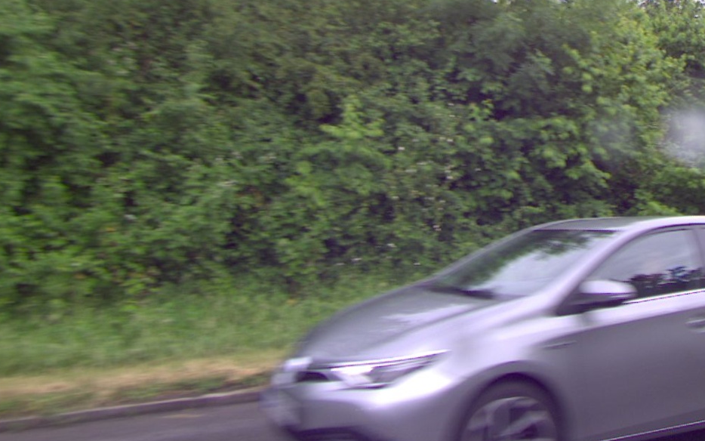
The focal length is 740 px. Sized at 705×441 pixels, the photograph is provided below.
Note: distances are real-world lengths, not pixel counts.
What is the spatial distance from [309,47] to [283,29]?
504 mm

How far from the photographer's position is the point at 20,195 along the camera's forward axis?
9848mm

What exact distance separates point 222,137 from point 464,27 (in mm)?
4400

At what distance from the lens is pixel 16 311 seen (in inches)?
361

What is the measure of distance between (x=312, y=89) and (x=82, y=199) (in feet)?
11.4

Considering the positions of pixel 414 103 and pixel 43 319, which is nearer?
pixel 43 319

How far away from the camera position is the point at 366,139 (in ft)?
36.6

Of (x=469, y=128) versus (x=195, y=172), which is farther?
(x=469, y=128)

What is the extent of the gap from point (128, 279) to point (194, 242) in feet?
2.81

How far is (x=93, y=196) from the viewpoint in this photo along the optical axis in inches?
383

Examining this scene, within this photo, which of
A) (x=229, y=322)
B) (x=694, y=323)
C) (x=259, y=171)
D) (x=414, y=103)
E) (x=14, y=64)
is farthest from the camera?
(x=414, y=103)

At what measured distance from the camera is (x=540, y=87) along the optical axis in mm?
12117

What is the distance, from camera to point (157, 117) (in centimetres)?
1045

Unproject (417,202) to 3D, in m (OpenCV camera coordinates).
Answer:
(1.02, -0.27, 11.39)

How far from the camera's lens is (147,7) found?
458 inches

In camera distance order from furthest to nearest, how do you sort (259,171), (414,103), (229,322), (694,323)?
(414,103), (259,171), (229,322), (694,323)

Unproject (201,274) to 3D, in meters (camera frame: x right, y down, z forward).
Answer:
(-1.95, 0.68, 10.37)

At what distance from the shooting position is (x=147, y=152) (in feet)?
32.6

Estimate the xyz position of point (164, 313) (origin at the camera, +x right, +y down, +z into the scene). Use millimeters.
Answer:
(-2017, 973, 8687)

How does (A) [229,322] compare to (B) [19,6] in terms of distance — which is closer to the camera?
(A) [229,322]

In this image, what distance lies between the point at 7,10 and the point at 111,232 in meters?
2.61

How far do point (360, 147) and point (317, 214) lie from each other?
1.11m

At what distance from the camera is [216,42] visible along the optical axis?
1139cm
